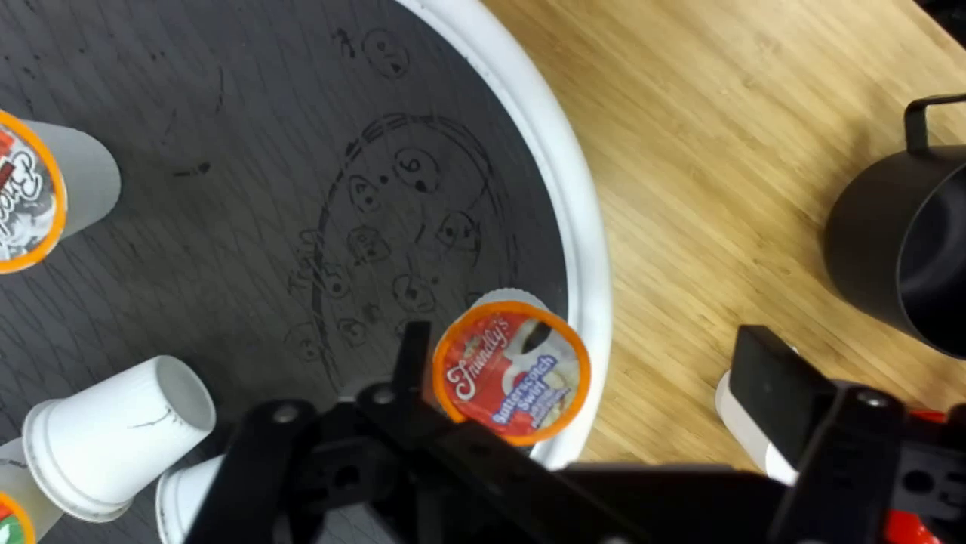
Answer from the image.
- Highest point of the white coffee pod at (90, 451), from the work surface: 23 cm
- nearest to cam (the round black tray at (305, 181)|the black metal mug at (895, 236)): The round black tray
